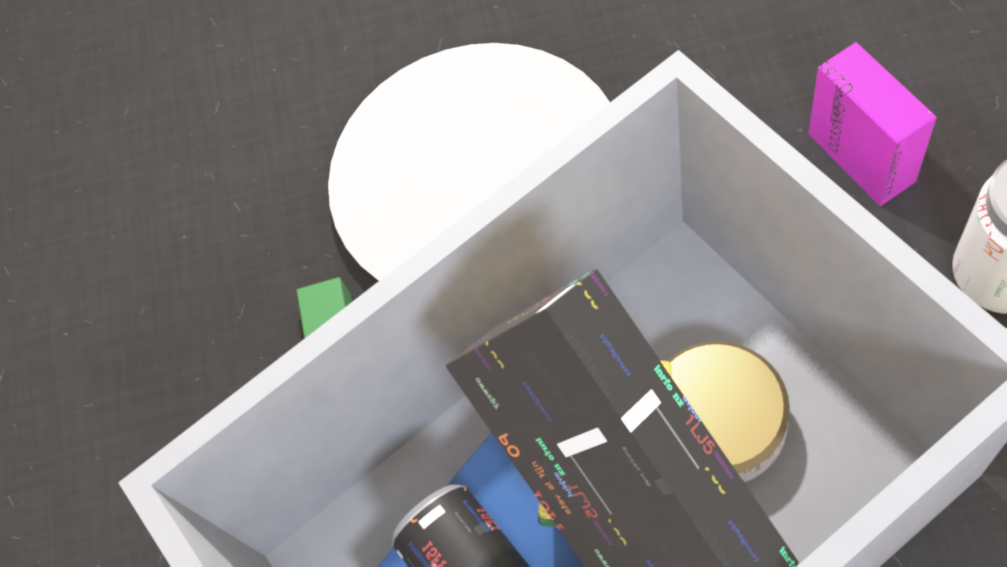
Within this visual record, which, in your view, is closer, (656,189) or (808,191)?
(808,191)

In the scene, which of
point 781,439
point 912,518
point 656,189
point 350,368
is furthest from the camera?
point 656,189

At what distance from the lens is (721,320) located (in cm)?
74.2

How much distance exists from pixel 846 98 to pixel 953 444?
0.275m

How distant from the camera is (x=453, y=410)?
745mm

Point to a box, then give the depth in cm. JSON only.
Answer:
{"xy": [869, 124], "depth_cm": 70.8}

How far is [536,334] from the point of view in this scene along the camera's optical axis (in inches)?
19.87

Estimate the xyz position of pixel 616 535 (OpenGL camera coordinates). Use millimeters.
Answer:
(53, -119, -536)

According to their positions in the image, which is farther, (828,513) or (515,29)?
(515,29)

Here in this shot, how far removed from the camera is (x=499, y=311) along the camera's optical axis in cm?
69.3

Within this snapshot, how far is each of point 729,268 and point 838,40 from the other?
20.2cm

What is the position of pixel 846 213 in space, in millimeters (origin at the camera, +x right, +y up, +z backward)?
(175, 36, -577)

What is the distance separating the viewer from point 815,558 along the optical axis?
0.507m

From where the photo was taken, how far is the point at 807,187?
1.926ft

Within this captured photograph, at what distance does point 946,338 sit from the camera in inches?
22.24

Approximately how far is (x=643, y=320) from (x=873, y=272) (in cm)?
19.5

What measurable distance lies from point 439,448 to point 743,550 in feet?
0.894

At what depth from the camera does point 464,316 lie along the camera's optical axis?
668 mm
